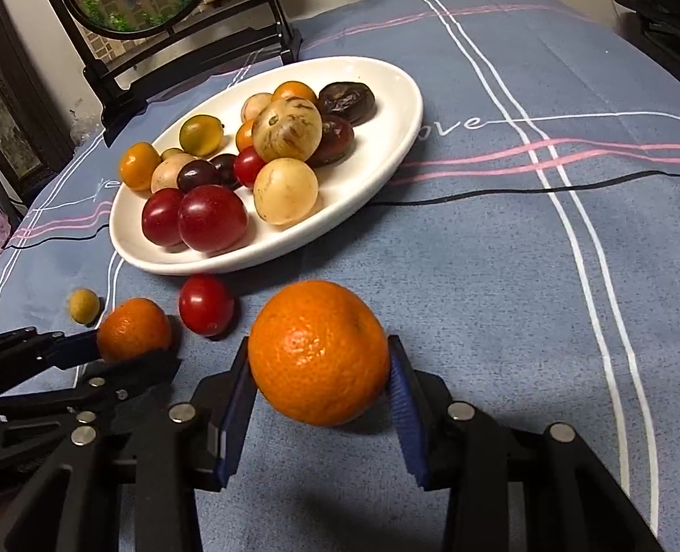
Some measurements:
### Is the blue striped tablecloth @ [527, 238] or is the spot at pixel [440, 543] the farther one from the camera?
the blue striped tablecloth @ [527, 238]

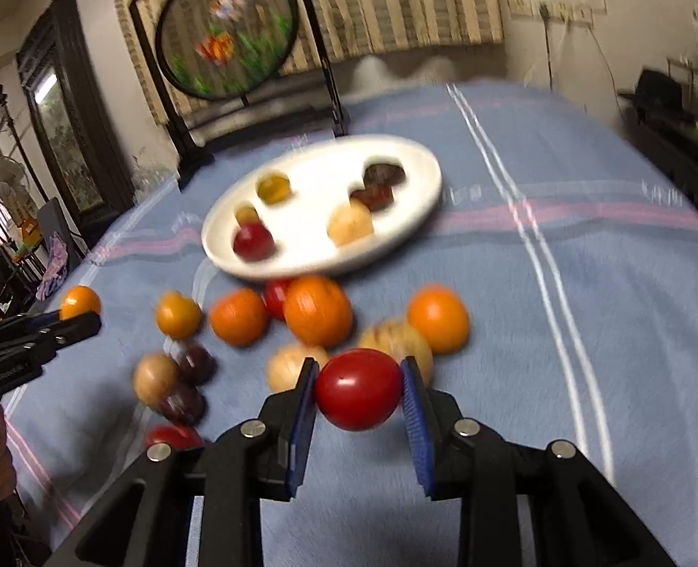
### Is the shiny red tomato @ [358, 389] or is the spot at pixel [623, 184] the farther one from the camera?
the spot at pixel [623, 184]

